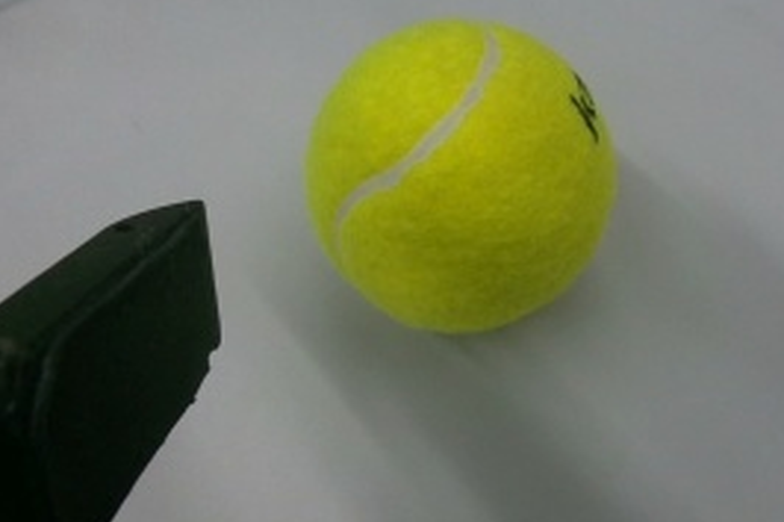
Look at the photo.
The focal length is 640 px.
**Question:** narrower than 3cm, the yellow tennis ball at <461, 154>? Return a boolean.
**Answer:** false

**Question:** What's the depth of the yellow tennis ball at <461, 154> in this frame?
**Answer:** Looks like 11.0cm.

